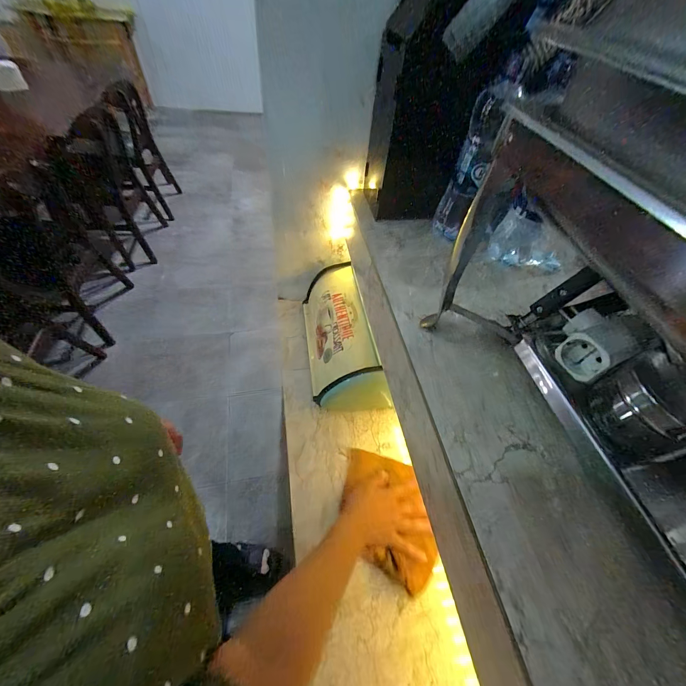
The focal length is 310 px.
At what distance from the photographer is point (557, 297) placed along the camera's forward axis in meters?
0.38

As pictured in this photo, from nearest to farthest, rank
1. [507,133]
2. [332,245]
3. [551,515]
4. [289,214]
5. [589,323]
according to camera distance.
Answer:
[551,515]
[589,323]
[507,133]
[289,214]
[332,245]

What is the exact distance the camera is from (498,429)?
324mm

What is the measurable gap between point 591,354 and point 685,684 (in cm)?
25.3

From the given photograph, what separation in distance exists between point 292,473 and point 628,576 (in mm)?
456

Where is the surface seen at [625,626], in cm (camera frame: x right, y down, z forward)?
(21.1, 21.2, 23.2)

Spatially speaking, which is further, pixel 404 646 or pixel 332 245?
pixel 332 245

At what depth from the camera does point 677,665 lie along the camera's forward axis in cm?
22.1

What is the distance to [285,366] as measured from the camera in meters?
0.73

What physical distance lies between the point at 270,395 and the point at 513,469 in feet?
1.81

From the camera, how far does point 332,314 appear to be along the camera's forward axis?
0.69m

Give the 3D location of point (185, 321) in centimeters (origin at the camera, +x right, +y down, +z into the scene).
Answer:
(-39.7, -5.5, 78.3)

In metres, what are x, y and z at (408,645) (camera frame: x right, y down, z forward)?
(0.093, 0.429, 0.440)

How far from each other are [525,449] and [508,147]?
359 mm

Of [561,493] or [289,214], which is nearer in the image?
[561,493]

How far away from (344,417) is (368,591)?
0.29m

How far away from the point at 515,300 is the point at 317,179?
0.43m

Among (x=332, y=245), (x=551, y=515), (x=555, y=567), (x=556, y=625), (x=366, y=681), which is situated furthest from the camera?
(x=332, y=245)

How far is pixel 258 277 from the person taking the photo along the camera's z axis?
777mm

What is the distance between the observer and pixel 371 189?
0.63m

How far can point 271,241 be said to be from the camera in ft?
2.32

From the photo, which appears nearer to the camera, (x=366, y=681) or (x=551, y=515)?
(x=551, y=515)

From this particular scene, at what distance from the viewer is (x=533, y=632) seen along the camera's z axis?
0.740 ft
